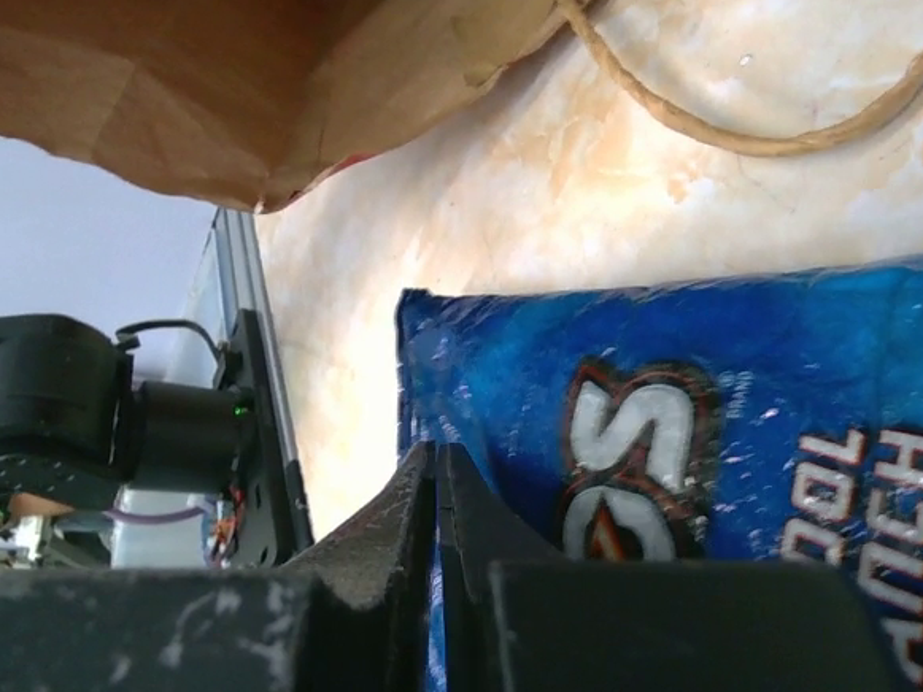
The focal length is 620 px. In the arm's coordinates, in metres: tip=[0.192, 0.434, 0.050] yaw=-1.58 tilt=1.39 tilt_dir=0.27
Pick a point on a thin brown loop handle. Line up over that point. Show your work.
Thin brown loop handle: at (884, 111)
Going straight down, the gripper lands at: (539, 472)
Offset right in the picture: about 0.097 m
Offset up in the picture: about 0.045 m
Picture right, in the arm's axes = (cos(yaw), sin(yaw)) = (cos(-1.58), sin(-1.58)) = (-0.009, -1.000)
Picture up, in the arm's axes = (-sin(yaw), cos(yaw)) = (1.000, -0.009)
Move = offset right * picture right + offset up * picture up = 0.097 * (-0.009, -1.000) + 0.045 * (1.000, -0.009) = (0.044, -0.097) m
Goal = tip + move = (0.192, 0.434) + (0.044, -0.097) = (0.236, 0.337) m
Distance to move = sqrt(0.044^2 + (-0.097)^2) = 0.107 m
Lined up already (within 0.02 m)? 0.107 >= 0.02, so no
